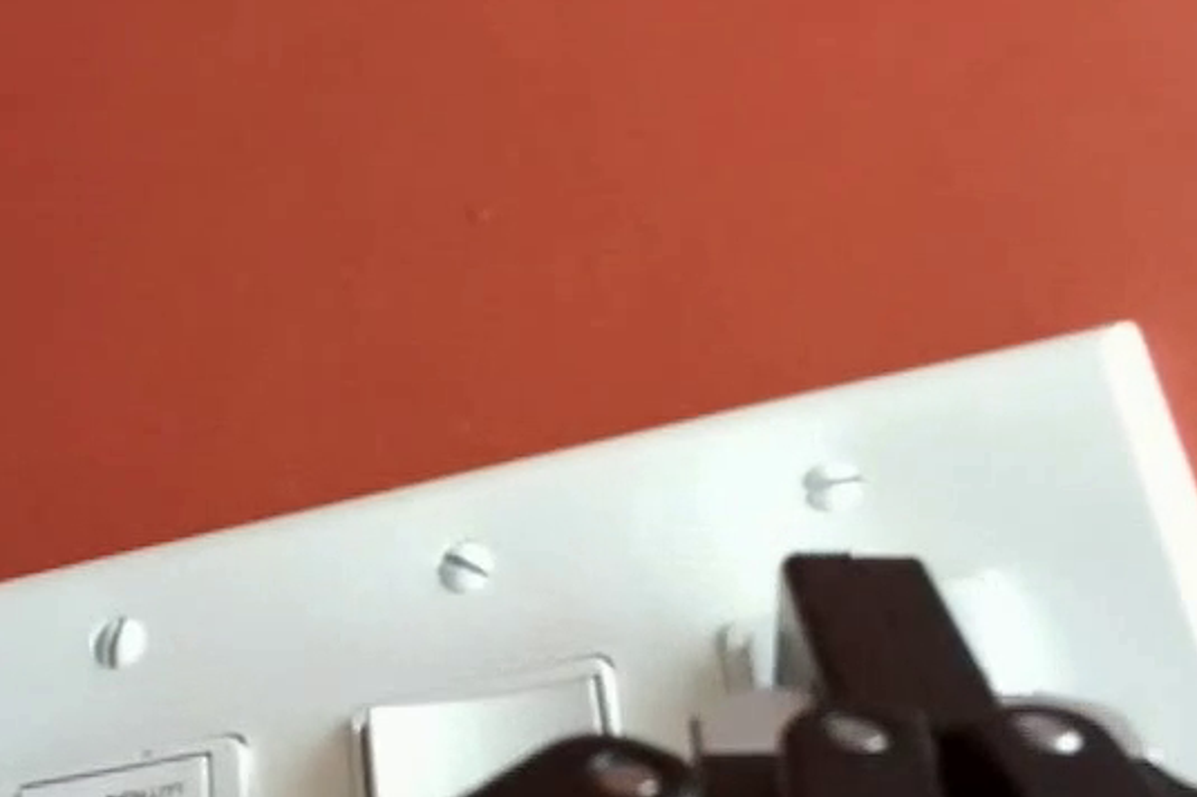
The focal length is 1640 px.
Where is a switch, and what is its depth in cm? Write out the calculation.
Pixel: (439, 742)
Endpoints: (365, 777), (618, 719)
Apparent size = √((618 - 365)² + (777 - 719)²) = 260 px
Real size ≈ 3.1 cm
Depth = focal length · real size / apparent size = 1640 · 3.1 / 260 = 19.6 cm
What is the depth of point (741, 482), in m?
0.199
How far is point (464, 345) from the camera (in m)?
0.216
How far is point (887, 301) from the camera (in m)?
0.204
